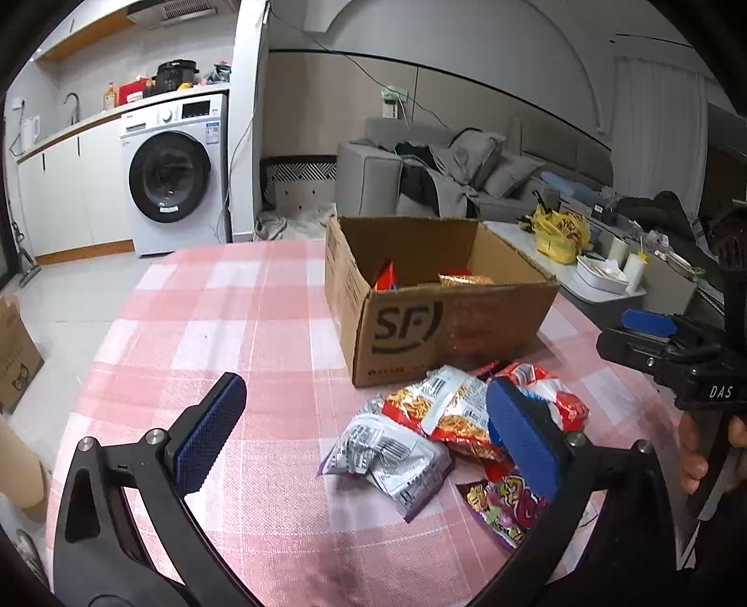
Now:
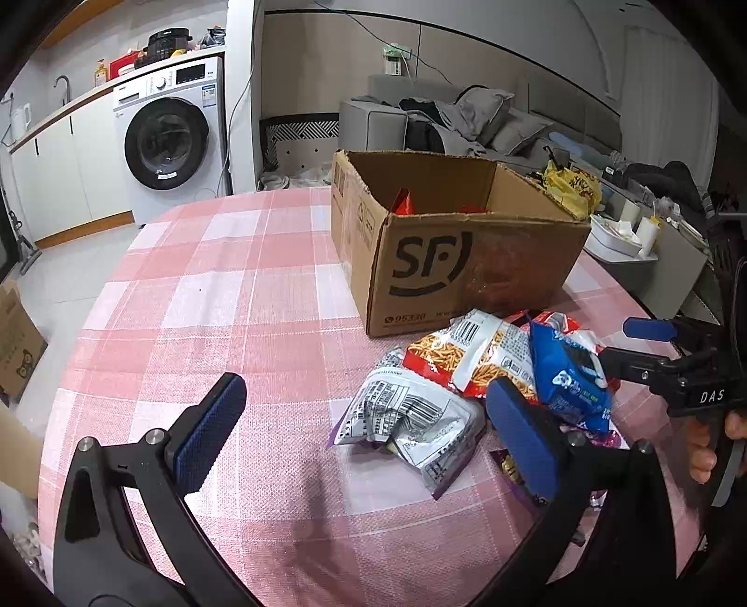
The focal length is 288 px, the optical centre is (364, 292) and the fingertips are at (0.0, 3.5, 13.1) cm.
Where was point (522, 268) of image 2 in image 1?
[492, 326]
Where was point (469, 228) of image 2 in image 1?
[441, 298]
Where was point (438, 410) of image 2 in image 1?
[407, 449]
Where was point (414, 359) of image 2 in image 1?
[390, 408]
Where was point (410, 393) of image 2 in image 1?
[384, 435]
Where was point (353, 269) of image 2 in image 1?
[342, 327]
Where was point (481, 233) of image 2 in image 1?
[453, 300]
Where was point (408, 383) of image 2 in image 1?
[383, 427]
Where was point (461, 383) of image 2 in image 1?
[428, 428]
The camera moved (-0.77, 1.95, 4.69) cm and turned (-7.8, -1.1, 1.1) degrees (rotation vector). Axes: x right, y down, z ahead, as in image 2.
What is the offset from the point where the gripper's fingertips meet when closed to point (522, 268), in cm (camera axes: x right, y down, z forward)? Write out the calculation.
In image 1: (492, 326)
Lens distortion: too large to triangulate
Depth by eye ~ 26.9 cm
Right of the camera ~ 16.6 cm
Down from the camera ~ -2.5 cm
Offset = (right, down, depth) - fingertips = (16.6, -2.5, 26.9) - (0.0, 3.5, 13.1) = (16.6, -6.0, 13.8) cm
Between the fingers? no
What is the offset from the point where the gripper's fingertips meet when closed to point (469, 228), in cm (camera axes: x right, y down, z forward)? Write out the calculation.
In image 1: (441, 298)
Lens distortion: too large to triangulate
Depth by eye ~ 21.9 cm
Right of the camera ~ 8.6 cm
Down from the camera ~ -5.2 cm
Offset = (right, down, depth) - fingertips = (8.6, -5.2, 21.9) - (0.0, 3.5, 13.1) = (8.6, -8.7, 8.8) cm
Between the fingers? no
